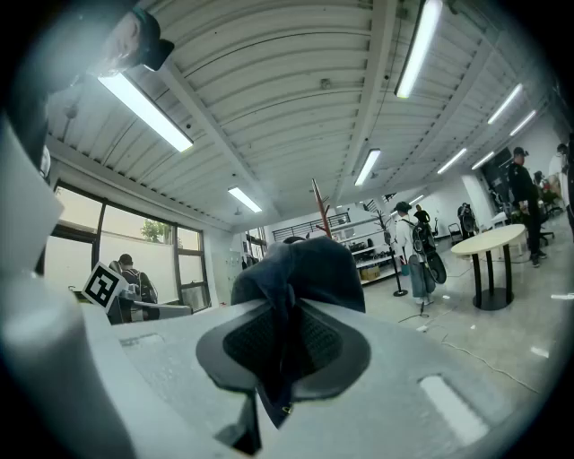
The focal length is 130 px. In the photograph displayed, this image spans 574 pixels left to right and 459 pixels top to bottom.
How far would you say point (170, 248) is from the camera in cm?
254.8

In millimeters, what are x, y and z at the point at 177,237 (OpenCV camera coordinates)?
(-2728, 156, 2752)

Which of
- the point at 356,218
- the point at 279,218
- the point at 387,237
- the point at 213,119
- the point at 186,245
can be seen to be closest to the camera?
the point at 213,119

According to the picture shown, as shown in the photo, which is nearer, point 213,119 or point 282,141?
point 213,119

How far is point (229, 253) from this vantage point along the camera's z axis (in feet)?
11.901

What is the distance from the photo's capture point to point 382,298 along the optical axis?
7.389 feet

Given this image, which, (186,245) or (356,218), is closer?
(186,245)

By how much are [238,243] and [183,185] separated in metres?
3.272

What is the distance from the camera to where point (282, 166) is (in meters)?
2.413

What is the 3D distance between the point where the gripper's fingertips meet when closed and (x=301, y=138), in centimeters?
231.2

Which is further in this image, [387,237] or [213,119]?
[387,237]

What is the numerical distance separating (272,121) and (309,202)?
299.8cm

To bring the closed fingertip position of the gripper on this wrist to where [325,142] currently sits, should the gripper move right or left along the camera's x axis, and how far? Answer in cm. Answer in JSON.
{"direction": "right", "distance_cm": 61.0}

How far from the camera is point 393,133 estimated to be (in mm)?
1840

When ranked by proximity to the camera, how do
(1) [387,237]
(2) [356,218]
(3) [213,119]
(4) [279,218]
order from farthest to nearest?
(2) [356,218]
(4) [279,218]
(1) [387,237]
(3) [213,119]

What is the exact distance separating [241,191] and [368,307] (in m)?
3.177

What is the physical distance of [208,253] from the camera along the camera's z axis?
3.498m

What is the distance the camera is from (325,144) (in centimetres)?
206.3

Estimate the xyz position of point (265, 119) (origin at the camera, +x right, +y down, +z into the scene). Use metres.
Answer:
(-0.299, -1.426, 1.441)

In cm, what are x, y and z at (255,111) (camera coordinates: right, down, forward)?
(-40.9, -143.3, 129.4)

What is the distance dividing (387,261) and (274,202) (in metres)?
4.102

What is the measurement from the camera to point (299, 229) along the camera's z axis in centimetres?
710.9

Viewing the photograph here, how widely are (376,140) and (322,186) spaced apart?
173.3cm

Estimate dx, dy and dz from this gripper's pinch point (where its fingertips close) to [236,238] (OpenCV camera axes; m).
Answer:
(-2.044, 0.266, 4.947)

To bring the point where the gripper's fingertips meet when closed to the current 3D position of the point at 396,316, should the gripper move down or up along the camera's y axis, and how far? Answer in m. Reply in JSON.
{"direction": "down", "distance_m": 1.205}

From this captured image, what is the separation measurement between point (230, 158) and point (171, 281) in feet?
9.448

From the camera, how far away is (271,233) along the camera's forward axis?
278.39 inches
